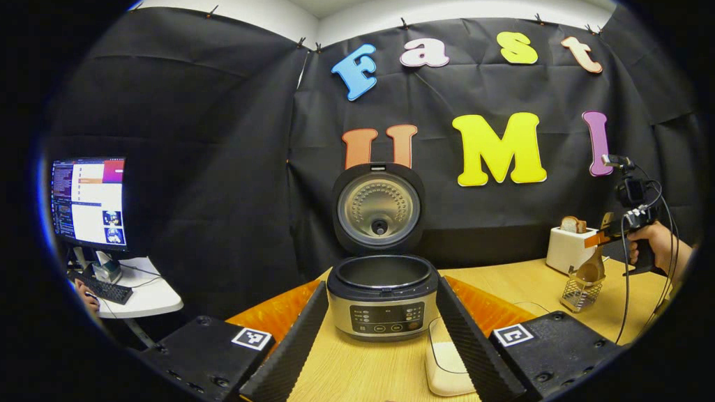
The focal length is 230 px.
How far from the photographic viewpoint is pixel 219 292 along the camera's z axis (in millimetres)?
723

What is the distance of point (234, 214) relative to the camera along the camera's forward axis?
81.3 centimetres

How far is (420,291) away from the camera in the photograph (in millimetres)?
314

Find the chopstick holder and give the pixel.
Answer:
(582, 292)

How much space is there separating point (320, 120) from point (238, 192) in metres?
0.525

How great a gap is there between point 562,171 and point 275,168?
118.4cm

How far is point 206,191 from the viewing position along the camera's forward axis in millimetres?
732

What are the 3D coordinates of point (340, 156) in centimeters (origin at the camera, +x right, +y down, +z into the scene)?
(-7.6, -21.2, 91.4)

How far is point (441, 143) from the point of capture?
0.748 metres

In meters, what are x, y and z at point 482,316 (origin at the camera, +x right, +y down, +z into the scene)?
(0.063, 0.071, 0.088)

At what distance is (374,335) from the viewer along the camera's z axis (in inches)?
12.29

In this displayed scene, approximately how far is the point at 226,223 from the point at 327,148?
567 millimetres

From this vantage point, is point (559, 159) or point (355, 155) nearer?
point (559, 159)

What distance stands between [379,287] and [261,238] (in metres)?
0.714

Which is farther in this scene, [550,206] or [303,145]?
[303,145]

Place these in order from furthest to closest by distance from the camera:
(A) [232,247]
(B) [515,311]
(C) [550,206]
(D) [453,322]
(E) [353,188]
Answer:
(A) [232,247] > (C) [550,206] > (E) [353,188] > (D) [453,322] > (B) [515,311]

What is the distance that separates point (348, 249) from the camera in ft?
1.801

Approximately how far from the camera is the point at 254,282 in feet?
2.756
